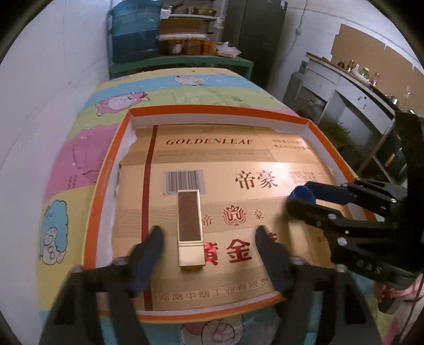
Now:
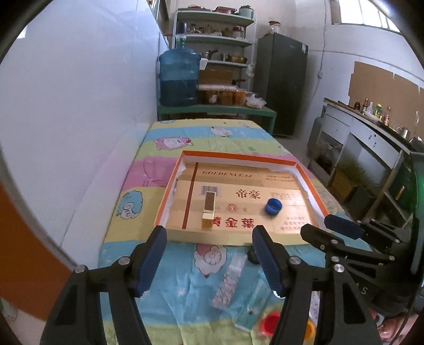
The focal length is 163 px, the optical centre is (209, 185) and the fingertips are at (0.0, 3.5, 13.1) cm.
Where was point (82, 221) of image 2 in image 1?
out of view
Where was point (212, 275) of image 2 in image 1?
out of view
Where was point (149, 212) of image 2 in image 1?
[78, 246]
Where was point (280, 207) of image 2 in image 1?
[313, 201]
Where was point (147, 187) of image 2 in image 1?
[74, 190]
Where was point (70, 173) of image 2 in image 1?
out of view
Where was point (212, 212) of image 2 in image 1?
[198, 239]
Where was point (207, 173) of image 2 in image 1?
[174, 142]
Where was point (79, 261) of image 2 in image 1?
out of view
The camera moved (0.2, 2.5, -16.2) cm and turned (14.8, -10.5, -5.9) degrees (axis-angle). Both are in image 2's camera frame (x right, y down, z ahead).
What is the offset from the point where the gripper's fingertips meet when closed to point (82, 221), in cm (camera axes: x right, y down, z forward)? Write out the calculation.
In image 1: out of view, so can't triangulate
Estimated depth ≈ 16.7 cm
Right of the camera ≈ -17.3 cm
Down from the camera ≈ 4.9 cm
Offset = (right, down, depth) - fingertips = (-17.3, 4.9, 16.7) - (0.0, 3.5, 13.1) = (-17.3, 1.4, 3.6) cm
Between the fingers? no
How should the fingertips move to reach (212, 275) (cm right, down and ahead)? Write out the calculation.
In image 1: out of view, so can't triangulate
Estimated depth ≈ 18.7 cm
Right of the camera ≈ 0.3 cm
Down from the camera ≈ 11.6 cm
Offset = (right, down, depth) - fingertips = (0.3, 11.6, 18.7) - (0.0, 3.5, 13.1) = (0.3, 8.1, 5.6) cm
Between the fingers? no
